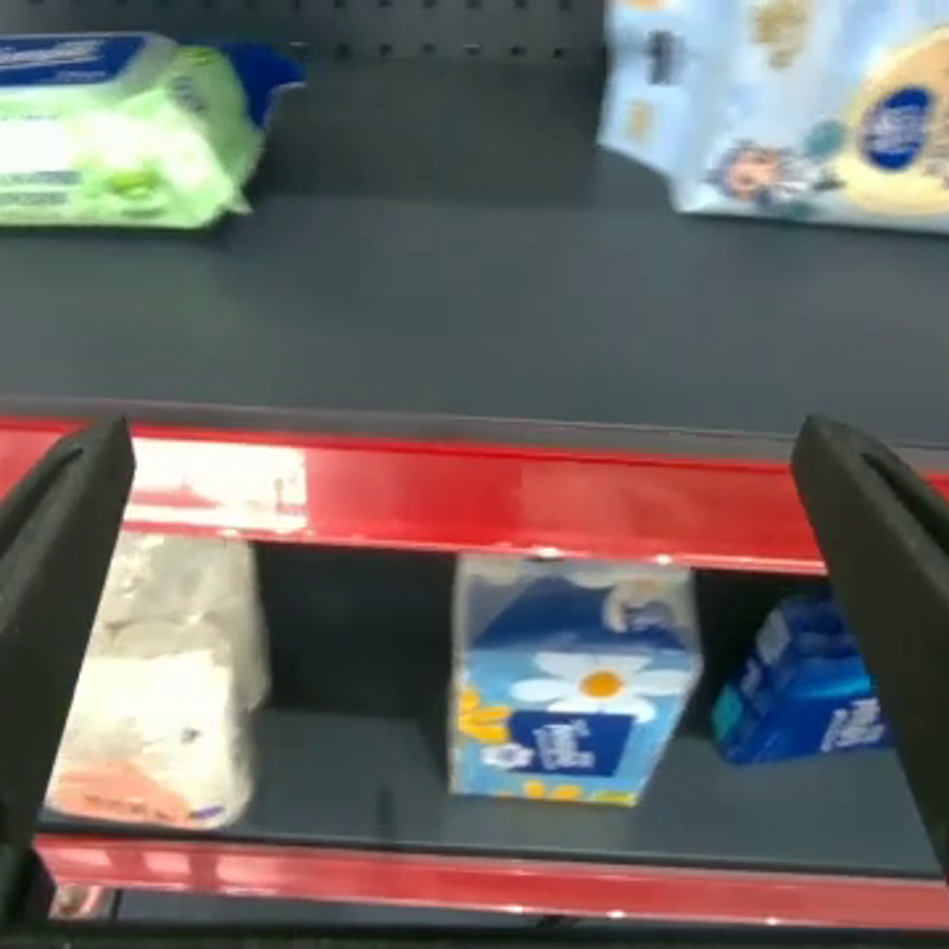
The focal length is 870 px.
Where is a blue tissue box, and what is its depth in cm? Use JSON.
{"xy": [573, 631], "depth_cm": 49.4}
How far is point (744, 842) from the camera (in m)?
0.61
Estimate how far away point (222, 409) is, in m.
0.30
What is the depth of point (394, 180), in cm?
40.8
